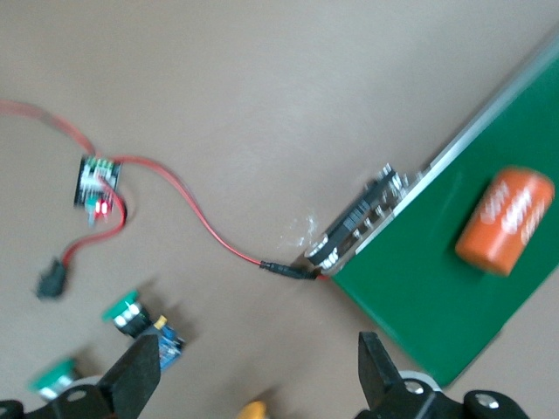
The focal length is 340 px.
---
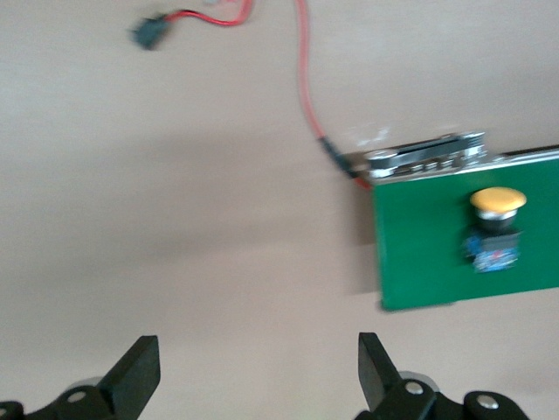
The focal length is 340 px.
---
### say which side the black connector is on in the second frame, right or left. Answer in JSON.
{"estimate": "left"}

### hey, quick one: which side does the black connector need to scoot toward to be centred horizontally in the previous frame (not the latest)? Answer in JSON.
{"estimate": "right"}

